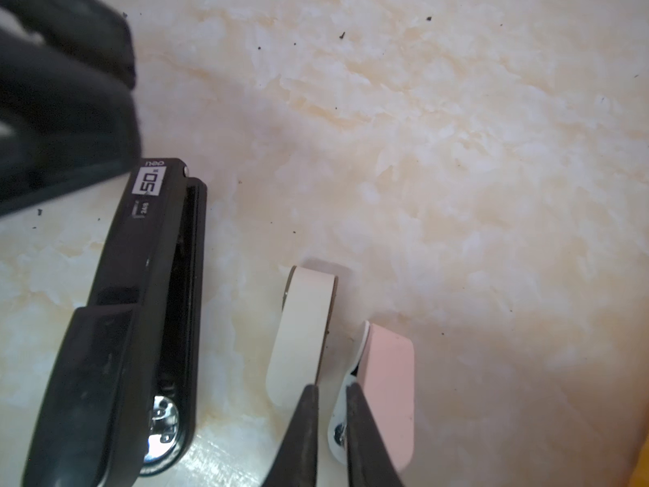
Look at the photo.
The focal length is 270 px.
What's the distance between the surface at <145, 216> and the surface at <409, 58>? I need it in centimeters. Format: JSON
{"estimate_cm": 22.5}
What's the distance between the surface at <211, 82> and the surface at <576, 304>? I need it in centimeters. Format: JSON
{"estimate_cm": 29.5}
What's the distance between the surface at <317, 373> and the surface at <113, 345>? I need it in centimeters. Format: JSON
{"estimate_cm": 8.2}
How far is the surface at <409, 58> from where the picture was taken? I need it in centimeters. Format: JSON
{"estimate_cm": 22.5}
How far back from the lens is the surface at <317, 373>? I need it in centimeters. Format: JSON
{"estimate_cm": 12.5}
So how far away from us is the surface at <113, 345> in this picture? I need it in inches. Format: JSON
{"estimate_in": 4.1}
